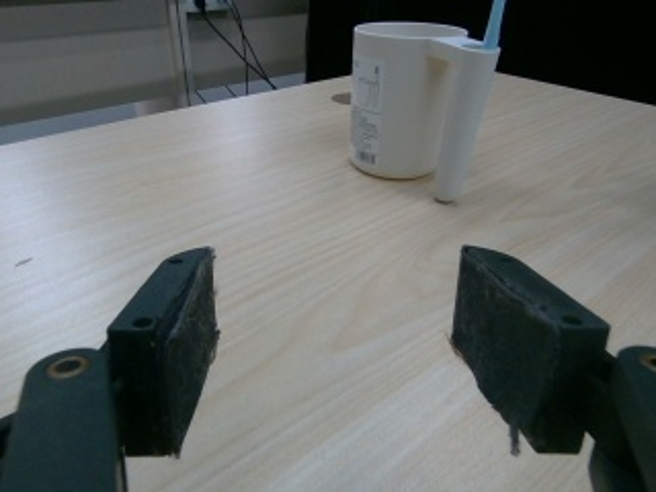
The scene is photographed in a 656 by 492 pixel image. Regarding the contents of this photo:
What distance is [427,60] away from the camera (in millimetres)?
281

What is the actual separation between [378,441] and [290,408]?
1.34 inches

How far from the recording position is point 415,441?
0.159 m

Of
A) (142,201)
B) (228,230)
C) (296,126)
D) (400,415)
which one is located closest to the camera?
(400,415)

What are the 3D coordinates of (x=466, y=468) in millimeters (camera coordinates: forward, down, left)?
(152, 75, -46)

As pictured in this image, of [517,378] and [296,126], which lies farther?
[296,126]

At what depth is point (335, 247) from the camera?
0.259 m

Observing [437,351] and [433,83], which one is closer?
[437,351]

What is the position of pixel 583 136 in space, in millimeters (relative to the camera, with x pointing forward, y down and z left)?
(429, -103, -238)

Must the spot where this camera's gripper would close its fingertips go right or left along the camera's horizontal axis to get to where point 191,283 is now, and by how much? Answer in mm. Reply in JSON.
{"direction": "left", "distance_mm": 29}

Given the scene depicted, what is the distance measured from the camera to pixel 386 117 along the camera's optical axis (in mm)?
306

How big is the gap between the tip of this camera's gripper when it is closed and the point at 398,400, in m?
0.082

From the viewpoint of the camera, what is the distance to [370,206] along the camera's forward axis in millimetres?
301

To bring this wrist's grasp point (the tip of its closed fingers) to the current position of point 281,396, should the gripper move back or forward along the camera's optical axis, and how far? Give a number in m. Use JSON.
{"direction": "forward", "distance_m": 0.057}

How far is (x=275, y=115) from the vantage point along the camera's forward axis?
453 millimetres

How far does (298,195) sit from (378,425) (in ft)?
0.598

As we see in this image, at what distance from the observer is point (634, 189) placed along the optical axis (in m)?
0.337

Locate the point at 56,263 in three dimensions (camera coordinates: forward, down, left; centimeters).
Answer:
(23.3, 1.0, 14.8)

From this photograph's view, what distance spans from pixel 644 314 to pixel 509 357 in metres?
0.184

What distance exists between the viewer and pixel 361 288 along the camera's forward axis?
0.229m

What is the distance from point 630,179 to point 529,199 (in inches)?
3.88

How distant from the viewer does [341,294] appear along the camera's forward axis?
0.224 metres

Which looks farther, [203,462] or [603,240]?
[603,240]

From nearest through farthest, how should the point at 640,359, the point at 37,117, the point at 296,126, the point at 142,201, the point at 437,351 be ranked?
the point at 640,359, the point at 437,351, the point at 142,201, the point at 296,126, the point at 37,117

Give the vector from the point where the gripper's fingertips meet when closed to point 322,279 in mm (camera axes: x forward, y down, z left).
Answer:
(119, 10, 6)

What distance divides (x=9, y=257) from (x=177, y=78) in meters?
1.580
